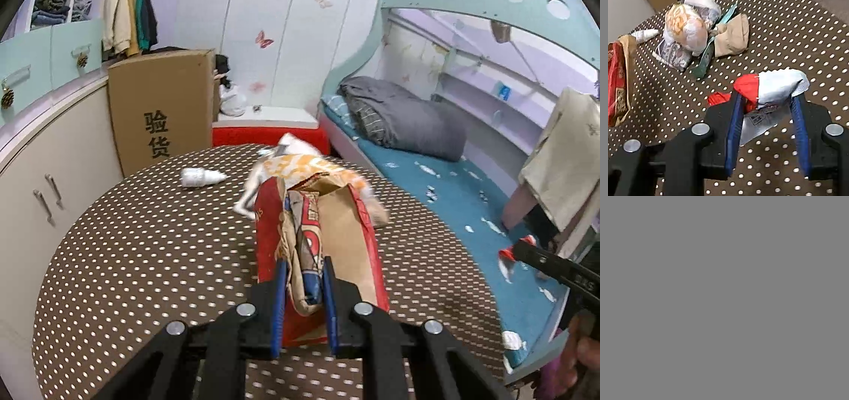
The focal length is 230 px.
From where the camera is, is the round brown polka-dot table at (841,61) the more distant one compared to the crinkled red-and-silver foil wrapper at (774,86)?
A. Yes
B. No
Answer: A
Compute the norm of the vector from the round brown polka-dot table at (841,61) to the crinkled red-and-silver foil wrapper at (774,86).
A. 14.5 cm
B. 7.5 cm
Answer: A
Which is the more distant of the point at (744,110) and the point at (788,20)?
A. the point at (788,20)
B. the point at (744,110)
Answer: A
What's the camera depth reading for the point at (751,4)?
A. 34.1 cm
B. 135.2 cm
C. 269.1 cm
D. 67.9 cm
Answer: A
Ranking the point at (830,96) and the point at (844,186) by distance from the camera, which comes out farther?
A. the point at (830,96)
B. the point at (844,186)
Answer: A
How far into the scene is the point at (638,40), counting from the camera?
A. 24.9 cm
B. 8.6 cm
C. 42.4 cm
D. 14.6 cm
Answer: C
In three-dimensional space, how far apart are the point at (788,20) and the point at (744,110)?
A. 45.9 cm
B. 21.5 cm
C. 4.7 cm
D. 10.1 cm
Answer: B
